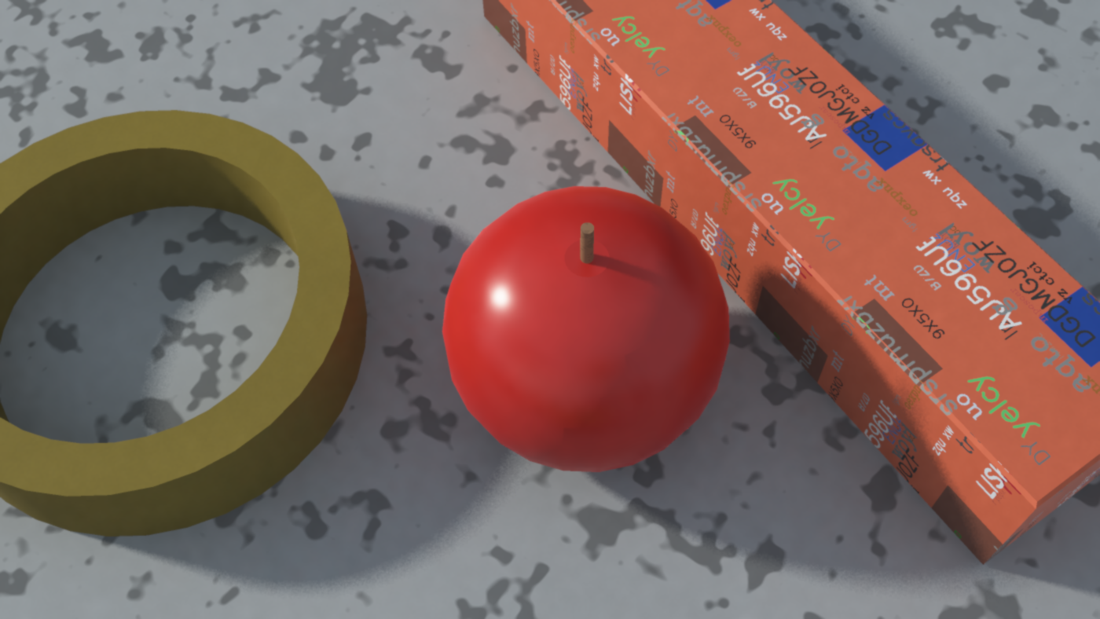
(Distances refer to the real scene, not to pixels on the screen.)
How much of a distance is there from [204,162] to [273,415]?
0.07 metres

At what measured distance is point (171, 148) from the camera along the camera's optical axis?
11.06 inches

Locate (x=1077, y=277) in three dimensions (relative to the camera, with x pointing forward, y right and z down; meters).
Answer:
(0.286, 0.127, -0.008)

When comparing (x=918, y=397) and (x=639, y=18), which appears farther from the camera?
(x=639, y=18)

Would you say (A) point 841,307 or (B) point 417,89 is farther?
(B) point 417,89

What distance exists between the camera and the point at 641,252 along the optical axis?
0.23 m

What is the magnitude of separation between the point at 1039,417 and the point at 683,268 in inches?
2.94

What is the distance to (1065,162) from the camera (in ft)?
1.00

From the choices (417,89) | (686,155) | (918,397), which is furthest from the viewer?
(417,89)

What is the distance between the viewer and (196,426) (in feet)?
0.80

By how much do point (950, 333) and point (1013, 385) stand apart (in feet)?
0.05

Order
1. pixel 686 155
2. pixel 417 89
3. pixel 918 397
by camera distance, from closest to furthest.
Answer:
pixel 918 397
pixel 686 155
pixel 417 89

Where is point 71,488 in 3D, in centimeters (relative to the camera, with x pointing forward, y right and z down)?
(23.8, -9.6, 3.6)

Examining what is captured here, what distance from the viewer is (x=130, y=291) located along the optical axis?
0.29 meters

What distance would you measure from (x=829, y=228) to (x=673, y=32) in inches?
2.52

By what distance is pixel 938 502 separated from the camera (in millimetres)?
253

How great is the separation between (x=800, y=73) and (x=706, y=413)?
0.267 ft

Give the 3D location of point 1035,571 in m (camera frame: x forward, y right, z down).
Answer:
(0.250, 0.102, 0.055)

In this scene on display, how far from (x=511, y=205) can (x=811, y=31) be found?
0.10 metres

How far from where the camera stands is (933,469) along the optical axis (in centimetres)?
24.7

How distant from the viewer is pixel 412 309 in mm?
285

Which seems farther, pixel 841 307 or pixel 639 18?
pixel 639 18

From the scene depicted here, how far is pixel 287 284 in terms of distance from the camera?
290 mm
